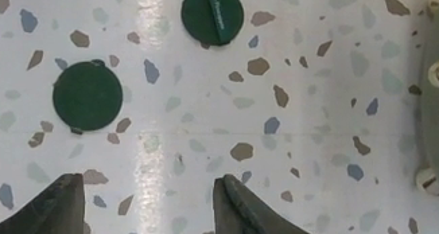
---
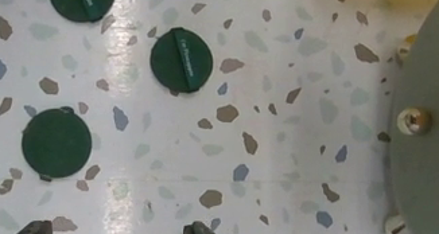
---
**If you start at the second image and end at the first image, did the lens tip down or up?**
Down

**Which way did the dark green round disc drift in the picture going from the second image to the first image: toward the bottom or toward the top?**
Toward the top

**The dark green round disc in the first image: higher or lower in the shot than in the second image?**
Higher

